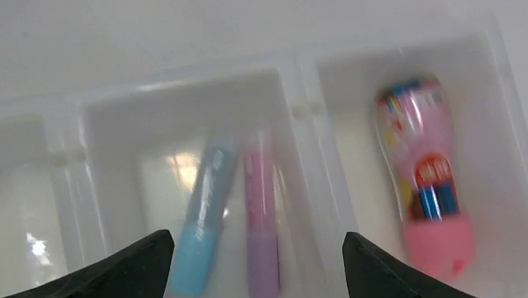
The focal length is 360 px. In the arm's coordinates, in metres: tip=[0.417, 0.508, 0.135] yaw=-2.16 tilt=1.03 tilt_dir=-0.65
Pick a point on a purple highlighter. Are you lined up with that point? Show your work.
Purple highlighter: pixel (263, 228)
Going straight down, the gripper lands at: (248, 244)
Error right in the image ≈ 0.009 m
Error up in the image ≈ 0.010 m
Image right, in the arm's axes = (cos(yaw), sin(yaw)) = (cos(-2.16), sin(-2.16)) = (-0.556, -0.831)
Image up, in the arm's axes = (-sin(yaw), cos(yaw)) = (0.831, -0.556)
Move = error right × image right + error up × image up = 0.009 × (-0.556, -0.831) + 0.010 × (0.831, -0.556) = (0.003, -0.013) m
Target = tip + move = (0.417, 0.508) + (0.003, -0.013) = (0.420, 0.495) m
Length of the move = √(0.003² + (-0.013)²) = 0.013 m
Lined up (within 0.02 m)? 0.013 < 0.02, so yes
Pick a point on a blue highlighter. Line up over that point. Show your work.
Blue highlighter: pixel (202, 222)
Going straight down, the gripper lands at: (248, 244)
Error right in the image ≈ -0.029 m
Error up in the image ≈ 0.013 m
Image right, in the arm's axes = (cos(yaw), sin(yaw)) = (cos(-2.16), sin(-2.16)) = (-0.556, -0.831)
Image up, in the arm's axes = (-sin(yaw), cos(yaw)) = (0.831, -0.556)
Move = error right × image right + error up × image up = -0.029 × (-0.556, -0.831) + 0.013 × (0.831, -0.556) = (0.027, 0.017) m
Target = tip + move = (0.417, 0.508) + (0.027, 0.017) = (0.444, 0.525) m
Length of the move = √(0.027² + 0.017²) = 0.032 m
Already lined up (within 0.02 m)? 0.032 ≥ 0.02, so no
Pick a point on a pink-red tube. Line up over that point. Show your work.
Pink-red tube: pixel (423, 196)
Going straight down, the gripper lands at: (248, 244)
Error right in the image ≈ 0.108 m
Error up in the image ≈ 0.029 m
Image right, in the arm's axes = (cos(yaw), sin(yaw)) = (cos(-2.16), sin(-2.16)) = (-0.556, -0.831)
Image up, in the arm's axes = (-sin(yaw), cos(yaw)) = (0.831, -0.556)
Move = error right × image right + error up × image up = 0.108 × (-0.556, -0.831) + 0.029 × (0.831, -0.556) = (-0.036, -0.106) m
Target = tip + move = (0.417, 0.508) + (-0.036, -0.106) = (0.381, 0.402) m
Length of the move = √((-0.036)² + (-0.106)²) = 0.112 m
Already lined up (within 0.02 m)? 0.112 ≥ 0.02, so no
